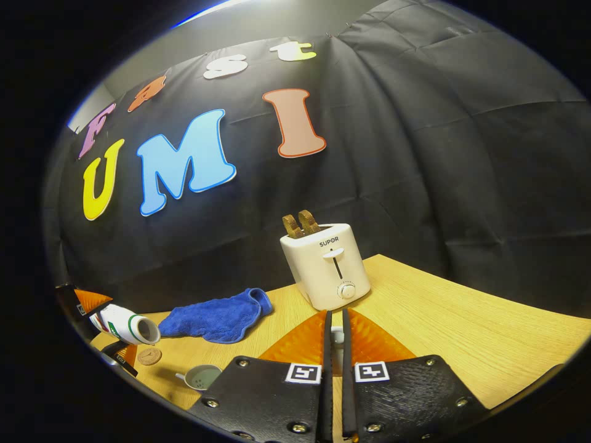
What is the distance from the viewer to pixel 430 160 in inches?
15.12

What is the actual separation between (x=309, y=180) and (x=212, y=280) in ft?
1.483

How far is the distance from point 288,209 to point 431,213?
40.3cm

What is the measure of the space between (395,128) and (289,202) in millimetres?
407

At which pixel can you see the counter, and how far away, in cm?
(465, 332), 12.1 cm

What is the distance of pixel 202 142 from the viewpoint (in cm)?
52.5

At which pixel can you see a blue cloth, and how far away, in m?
(216,315), 0.382 m

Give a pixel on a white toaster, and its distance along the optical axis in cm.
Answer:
[327, 269], 31.0 cm

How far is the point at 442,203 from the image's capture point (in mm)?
381

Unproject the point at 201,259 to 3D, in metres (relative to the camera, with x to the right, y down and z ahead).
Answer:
(-0.282, 0.123, 0.523)

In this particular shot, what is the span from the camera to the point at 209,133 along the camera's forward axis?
0.529 metres

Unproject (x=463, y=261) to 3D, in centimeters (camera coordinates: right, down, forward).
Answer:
(39.8, 10.8, 33.6)

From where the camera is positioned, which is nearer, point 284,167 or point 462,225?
point 462,225

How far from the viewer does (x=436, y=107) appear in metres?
0.321

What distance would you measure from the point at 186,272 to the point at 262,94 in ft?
2.360

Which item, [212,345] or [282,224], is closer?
[212,345]

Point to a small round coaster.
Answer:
[149,357]

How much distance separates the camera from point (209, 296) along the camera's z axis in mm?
526

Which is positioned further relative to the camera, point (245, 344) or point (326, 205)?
point (326, 205)

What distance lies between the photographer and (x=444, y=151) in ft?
1.118

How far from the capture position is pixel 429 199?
1.380 feet

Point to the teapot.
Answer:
(201,376)
